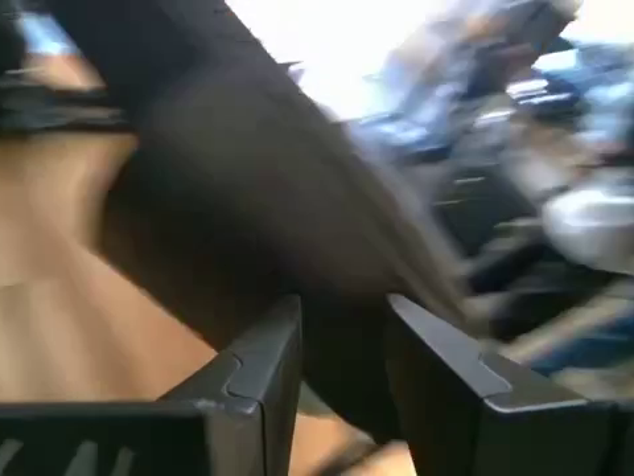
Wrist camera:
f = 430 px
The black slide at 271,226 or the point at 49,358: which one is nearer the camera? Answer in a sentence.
In the depth comparison of the black slide at 271,226 and the point at 49,358, the closer one is the black slide at 271,226.

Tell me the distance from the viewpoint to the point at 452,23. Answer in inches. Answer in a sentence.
The range from the camera to the point at 452,23 is 116.4 in.

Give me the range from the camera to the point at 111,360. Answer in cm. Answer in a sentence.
In this image, the depth of the point at 111,360 is roughly 39.7 cm.

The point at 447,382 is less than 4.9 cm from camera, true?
no

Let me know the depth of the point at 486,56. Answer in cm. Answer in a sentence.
The z-distance from the camera to the point at 486,56 is 290.9 cm.

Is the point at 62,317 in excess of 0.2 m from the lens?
yes

